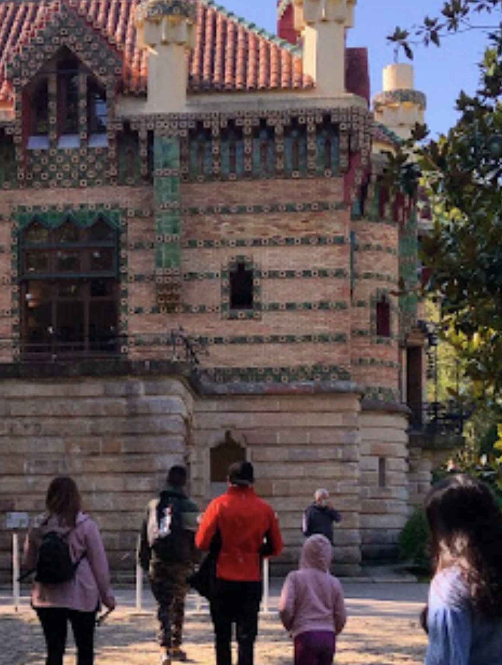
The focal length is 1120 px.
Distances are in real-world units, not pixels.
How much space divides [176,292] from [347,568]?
784 cm

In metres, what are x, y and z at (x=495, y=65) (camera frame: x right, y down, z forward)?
(2.11, -2.31, 10.16)

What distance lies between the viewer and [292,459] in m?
27.5

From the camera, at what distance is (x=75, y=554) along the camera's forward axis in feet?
28.0

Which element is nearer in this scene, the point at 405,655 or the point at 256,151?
the point at 405,655

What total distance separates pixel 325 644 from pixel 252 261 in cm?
2024

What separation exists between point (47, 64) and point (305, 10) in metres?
6.56

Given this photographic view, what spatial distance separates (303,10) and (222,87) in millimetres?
2943

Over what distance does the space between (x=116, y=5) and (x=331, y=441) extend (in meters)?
13.9

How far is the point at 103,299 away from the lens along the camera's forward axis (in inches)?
1081

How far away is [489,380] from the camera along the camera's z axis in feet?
29.5

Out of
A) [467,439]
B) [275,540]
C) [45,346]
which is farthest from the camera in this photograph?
[467,439]

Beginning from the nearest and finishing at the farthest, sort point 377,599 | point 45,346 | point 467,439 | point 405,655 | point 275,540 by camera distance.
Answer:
point 275,540
point 405,655
point 377,599
point 45,346
point 467,439

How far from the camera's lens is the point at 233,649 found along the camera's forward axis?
12.1 m

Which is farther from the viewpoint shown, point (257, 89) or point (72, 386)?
point (257, 89)

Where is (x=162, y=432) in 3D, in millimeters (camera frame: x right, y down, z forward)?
(-1866, 2102, 23379)

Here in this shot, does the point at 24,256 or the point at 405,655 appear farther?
the point at 24,256

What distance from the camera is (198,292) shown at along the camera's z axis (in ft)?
89.9

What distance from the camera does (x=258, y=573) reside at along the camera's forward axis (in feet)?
29.7

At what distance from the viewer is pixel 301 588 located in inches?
304

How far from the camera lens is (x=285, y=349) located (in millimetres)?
27478

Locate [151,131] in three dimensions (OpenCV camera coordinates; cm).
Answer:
(-243, -483, 2745)

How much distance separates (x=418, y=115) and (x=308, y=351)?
1318 centimetres
